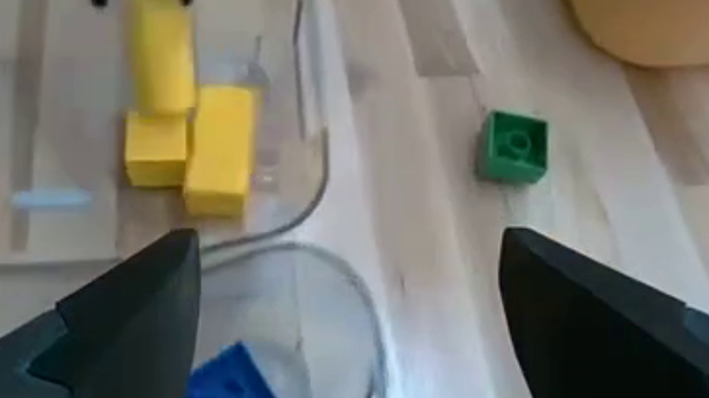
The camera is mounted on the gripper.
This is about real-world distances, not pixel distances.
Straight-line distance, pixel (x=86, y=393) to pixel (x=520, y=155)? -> 30.6cm
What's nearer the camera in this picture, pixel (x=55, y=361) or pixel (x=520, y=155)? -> pixel (x=55, y=361)
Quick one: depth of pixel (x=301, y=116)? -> 35.6cm
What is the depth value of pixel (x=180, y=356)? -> 9.3cm
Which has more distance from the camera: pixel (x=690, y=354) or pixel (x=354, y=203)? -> pixel (x=354, y=203)
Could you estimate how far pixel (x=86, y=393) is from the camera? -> 6.1cm
